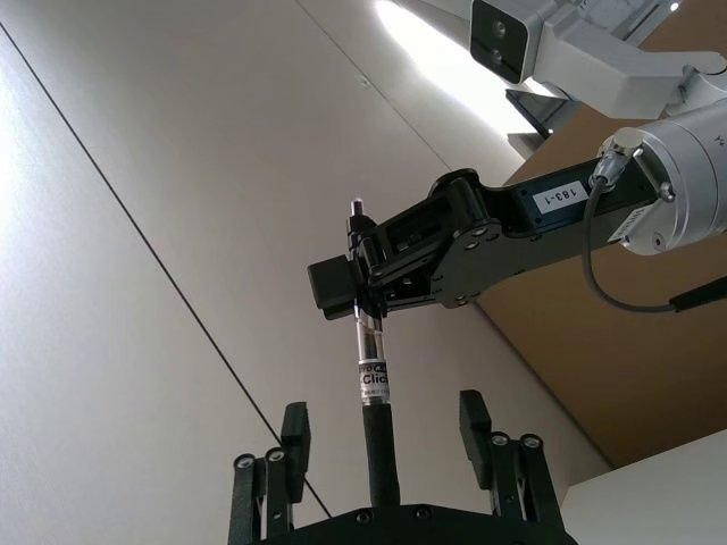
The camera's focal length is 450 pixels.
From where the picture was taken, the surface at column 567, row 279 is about 82.4 centimetres away.
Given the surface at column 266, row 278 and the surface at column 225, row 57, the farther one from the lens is the surface at column 225, row 57.
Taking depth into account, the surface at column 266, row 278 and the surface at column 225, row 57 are 61.9 centimetres apart.
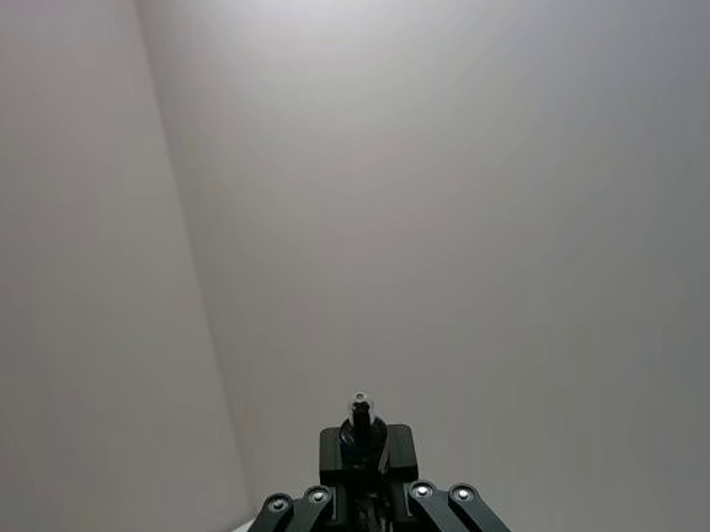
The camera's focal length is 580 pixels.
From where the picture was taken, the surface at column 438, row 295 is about 62.7 centimetres away.
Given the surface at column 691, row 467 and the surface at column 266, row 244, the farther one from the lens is the surface at column 266, row 244.
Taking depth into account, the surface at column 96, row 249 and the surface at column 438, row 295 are 49.4 centimetres apart.
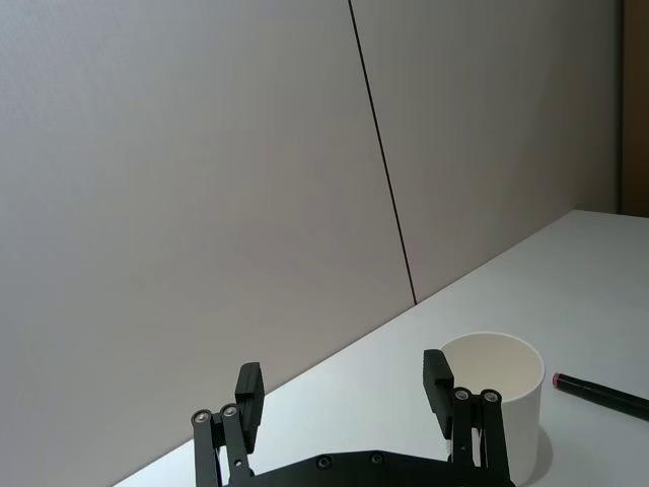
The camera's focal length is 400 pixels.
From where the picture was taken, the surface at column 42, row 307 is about 38.8 centimetres away.
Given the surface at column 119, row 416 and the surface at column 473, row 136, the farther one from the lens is the surface at column 473, row 136.
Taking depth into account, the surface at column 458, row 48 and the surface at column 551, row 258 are 36.8 centimetres apart.
